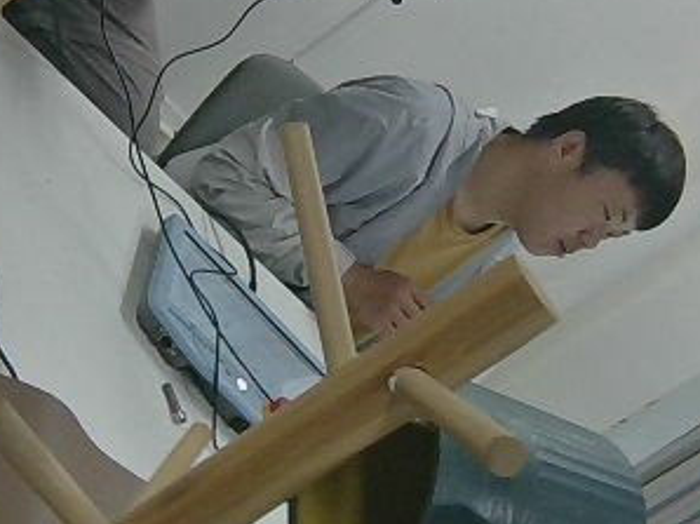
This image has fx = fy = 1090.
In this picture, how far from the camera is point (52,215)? 40.2 in
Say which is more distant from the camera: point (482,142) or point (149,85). point (482,142)
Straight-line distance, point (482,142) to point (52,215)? 33.1 in
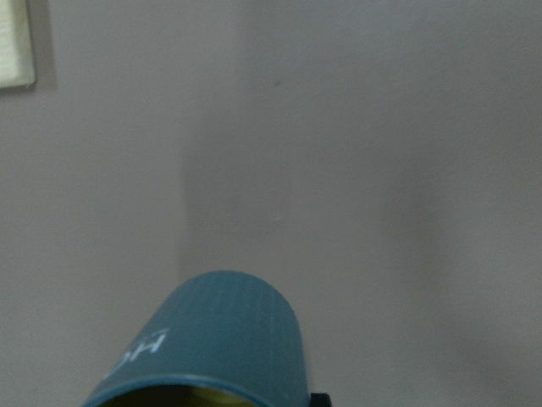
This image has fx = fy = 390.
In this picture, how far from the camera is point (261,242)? 11.2 in
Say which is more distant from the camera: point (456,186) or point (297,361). point (456,186)
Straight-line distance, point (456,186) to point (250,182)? 5.4 in
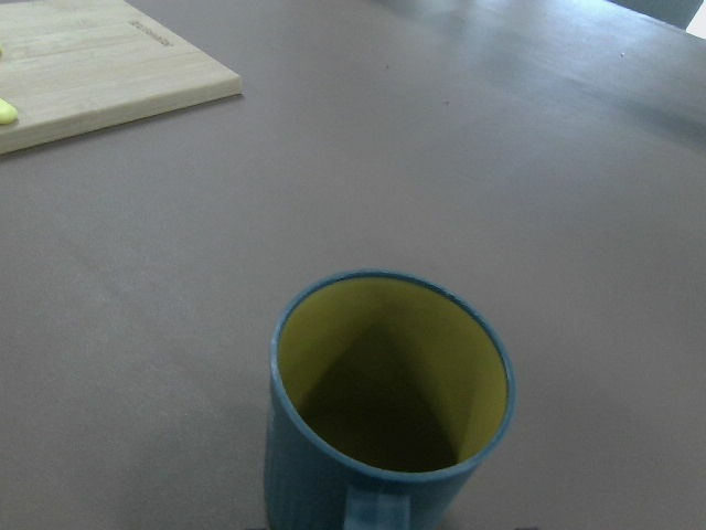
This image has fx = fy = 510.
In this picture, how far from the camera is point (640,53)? 33.3 in
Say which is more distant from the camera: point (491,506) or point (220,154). point (220,154)
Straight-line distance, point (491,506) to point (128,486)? 6.4 in
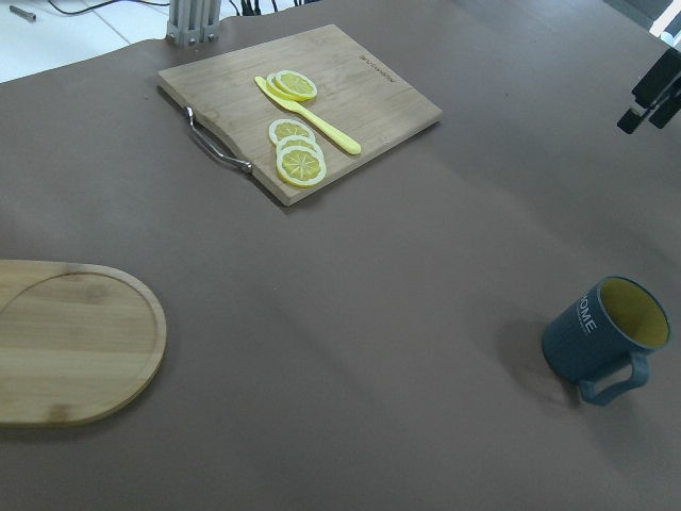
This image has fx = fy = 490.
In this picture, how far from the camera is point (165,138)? 21.8 in
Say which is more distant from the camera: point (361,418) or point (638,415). point (638,415)
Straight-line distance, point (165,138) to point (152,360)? 10.7 in
